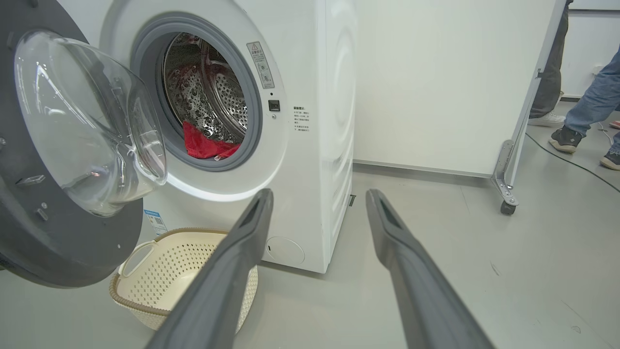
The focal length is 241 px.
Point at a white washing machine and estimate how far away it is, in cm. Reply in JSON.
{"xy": [310, 145], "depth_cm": 45.8}
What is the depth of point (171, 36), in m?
0.489
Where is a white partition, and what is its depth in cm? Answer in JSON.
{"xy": [446, 82], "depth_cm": 83.2}
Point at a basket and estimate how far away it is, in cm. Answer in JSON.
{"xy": [146, 290], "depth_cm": 55.9}
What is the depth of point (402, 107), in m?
0.916
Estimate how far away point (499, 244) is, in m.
0.749
